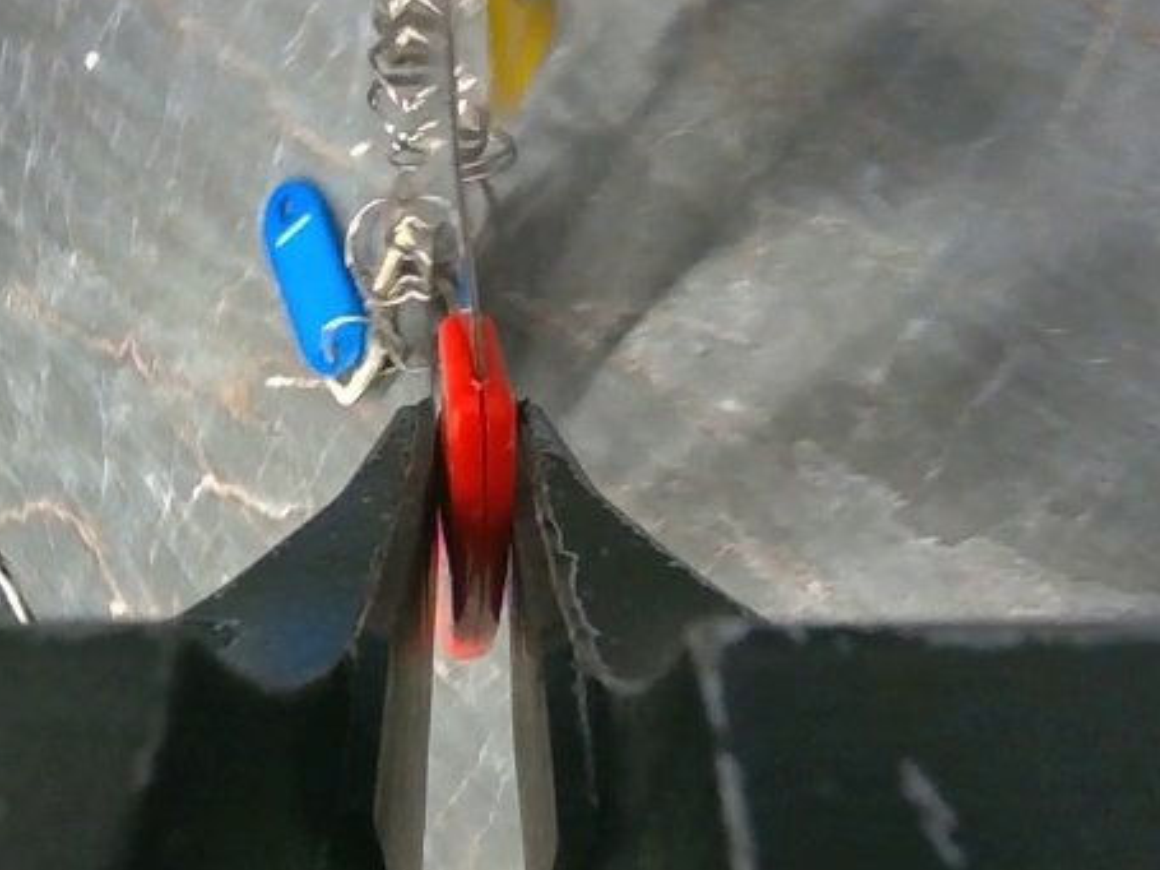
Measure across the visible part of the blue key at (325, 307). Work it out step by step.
Actual span ≈ 5.0 cm
Edges: (281, 181), (350, 376)
Apparent span = √((350 − 281)² + (376 − 181)²) = 207 px
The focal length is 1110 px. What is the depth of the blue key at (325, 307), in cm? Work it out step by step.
Distance = focal length × actual span ÷ apparent span = 1110 × 5.0 ÷ 207 = 26.8 cm
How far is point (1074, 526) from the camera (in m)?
0.17
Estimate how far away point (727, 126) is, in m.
0.20
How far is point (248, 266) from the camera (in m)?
0.28
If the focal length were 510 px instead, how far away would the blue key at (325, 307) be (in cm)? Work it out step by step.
Distance = focal length × actual span ÷ apparent span = 510 × 5.0 ÷ 207 = 12.3 cm
